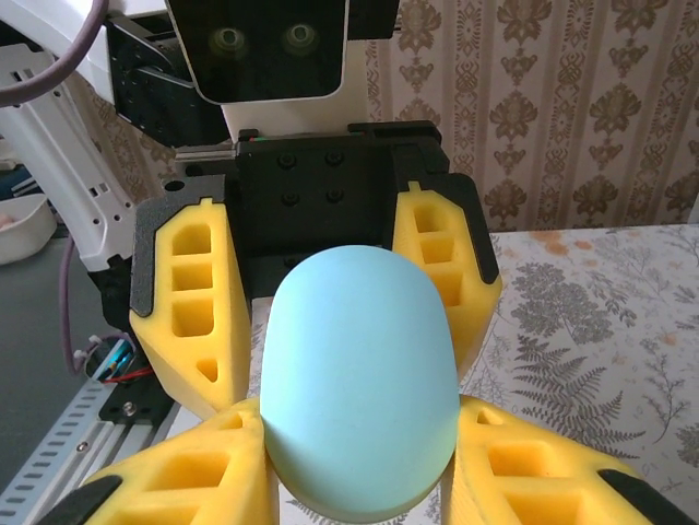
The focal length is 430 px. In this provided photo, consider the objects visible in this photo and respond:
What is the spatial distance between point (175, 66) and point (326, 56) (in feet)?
0.454

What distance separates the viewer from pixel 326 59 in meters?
0.113

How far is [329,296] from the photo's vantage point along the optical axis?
0.094 metres

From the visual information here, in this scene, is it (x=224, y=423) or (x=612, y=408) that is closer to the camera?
(x=224, y=423)

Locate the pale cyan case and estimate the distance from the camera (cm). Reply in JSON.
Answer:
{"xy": [359, 377], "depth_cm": 8.2}

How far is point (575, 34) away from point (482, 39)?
0.399 ft

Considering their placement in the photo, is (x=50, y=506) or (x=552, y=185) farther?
(x=552, y=185)

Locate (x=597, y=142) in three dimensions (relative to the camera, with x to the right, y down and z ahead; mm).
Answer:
(373, -181, 642)

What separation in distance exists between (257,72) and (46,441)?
0.480 meters

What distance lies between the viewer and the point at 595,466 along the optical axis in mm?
63

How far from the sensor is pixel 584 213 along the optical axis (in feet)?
2.320

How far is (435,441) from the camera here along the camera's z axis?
0.077m

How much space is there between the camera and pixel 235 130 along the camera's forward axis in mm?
151

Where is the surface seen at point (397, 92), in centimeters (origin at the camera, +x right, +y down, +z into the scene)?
(6.5, -25.1, 62.9)

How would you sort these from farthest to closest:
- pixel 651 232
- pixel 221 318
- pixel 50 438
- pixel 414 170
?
pixel 651 232
pixel 50 438
pixel 414 170
pixel 221 318

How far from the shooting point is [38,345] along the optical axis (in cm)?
55.0

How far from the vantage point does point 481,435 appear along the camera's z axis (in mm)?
74
